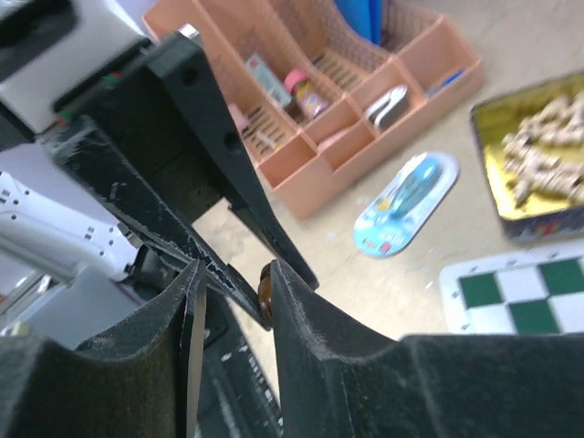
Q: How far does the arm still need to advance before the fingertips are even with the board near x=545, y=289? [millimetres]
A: About 114 millimetres.
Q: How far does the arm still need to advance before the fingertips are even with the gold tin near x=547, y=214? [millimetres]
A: About 162 millimetres.
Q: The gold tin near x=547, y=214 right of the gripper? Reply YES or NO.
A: YES
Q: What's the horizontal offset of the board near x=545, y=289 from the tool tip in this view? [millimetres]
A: Just about 307 millimetres right.
